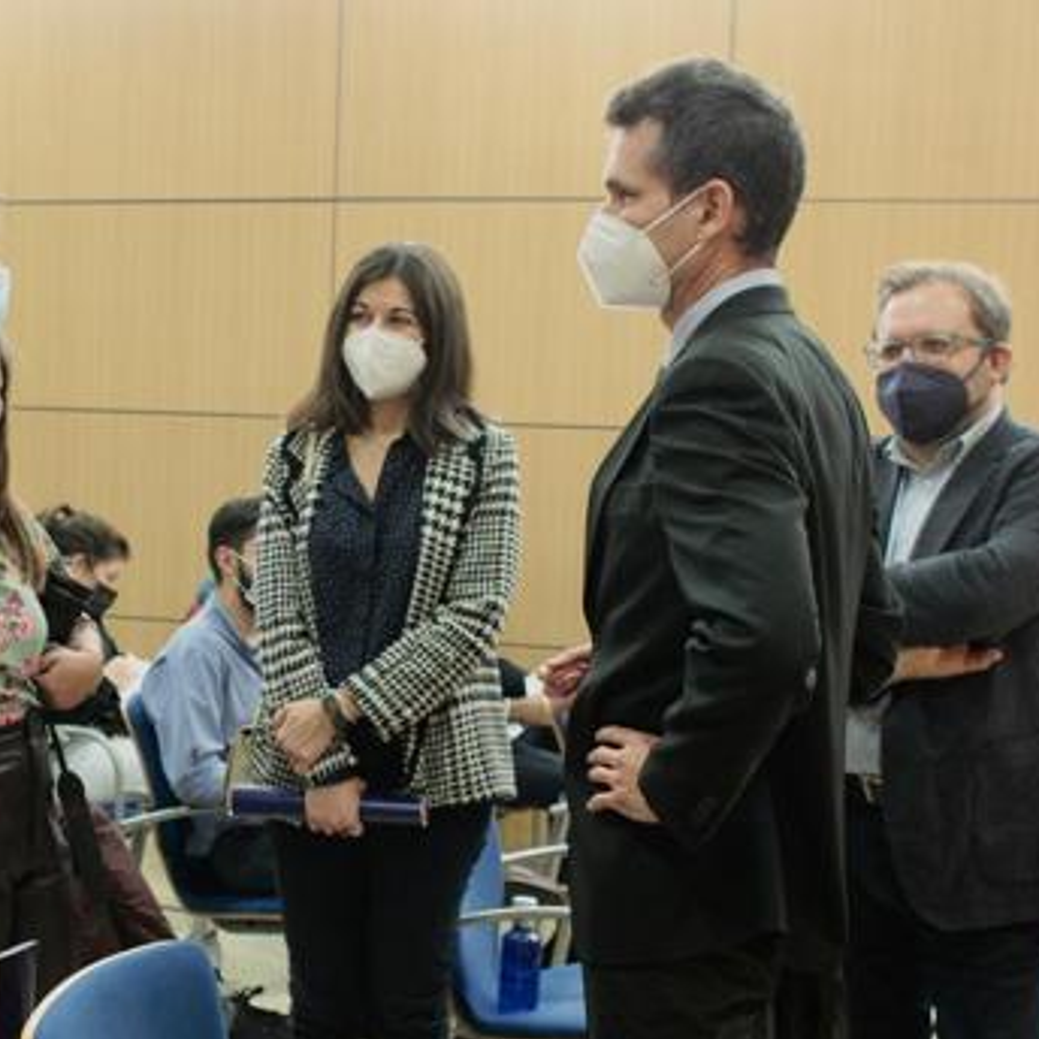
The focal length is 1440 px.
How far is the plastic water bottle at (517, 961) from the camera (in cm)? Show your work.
Edge pixels: (525, 897), (517, 1013)
Actual size ≈ 19.4 cm
Apparent size = √((525 − 517)² + (1013 − 897)²) = 116 px
Depth = focal length × actual size / apparent size = 1440 × 19.4 / 116 = 240.8 cm
